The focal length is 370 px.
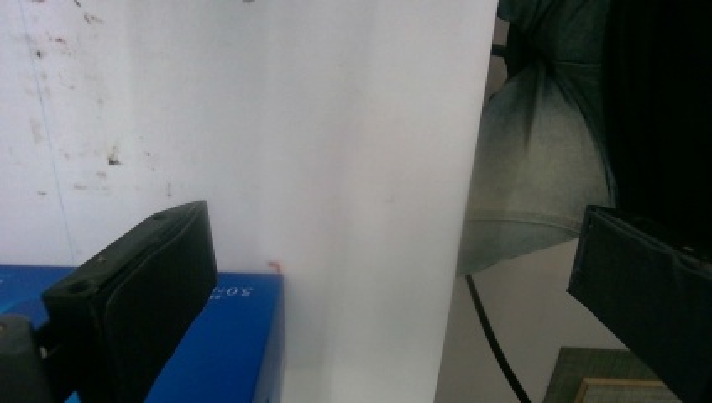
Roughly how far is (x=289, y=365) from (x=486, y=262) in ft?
0.824

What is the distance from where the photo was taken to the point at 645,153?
1.123 ft

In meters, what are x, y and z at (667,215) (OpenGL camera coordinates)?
(0.304, -0.013, -0.353)

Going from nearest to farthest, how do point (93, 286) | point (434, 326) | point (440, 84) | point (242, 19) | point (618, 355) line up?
point (93, 286)
point (242, 19)
point (440, 84)
point (434, 326)
point (618, 355)

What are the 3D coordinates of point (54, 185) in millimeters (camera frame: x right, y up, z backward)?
(-213, 12, -255)

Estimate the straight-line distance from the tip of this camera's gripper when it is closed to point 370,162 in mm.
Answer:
156

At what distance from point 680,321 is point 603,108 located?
1.204 feet

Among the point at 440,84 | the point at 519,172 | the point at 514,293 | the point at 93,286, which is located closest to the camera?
the point at 93,286

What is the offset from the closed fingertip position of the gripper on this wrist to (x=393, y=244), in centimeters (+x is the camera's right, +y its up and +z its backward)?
(2.0, -2.6, -17.3)

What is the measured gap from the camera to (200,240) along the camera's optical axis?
8.3cm

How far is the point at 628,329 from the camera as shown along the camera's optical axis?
0.076 metres

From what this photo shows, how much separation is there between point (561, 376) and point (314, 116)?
1.323 metres

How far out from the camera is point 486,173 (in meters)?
0.393

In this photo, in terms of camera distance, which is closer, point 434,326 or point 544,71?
point 434,326

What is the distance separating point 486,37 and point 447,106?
0.051 meters

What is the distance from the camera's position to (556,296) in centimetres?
108.5

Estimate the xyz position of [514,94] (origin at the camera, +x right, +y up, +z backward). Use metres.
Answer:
(0.187, 0.127, -0.429)

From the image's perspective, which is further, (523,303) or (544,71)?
(523,303)

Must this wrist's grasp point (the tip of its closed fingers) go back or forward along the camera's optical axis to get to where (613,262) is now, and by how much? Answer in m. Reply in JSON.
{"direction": "back", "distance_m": 0.035}

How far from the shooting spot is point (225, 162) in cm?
25.8

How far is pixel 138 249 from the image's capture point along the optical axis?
66 mm

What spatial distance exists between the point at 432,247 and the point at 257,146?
0.153 m

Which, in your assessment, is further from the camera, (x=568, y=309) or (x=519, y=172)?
(x=568, y=309)

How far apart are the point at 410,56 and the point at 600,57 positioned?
23.2 centimetres

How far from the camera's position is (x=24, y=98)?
0.237 m

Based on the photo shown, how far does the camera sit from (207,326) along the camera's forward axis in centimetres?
21.9

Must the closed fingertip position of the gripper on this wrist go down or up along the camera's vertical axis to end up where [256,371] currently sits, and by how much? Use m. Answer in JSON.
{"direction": "down", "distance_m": 0.081}
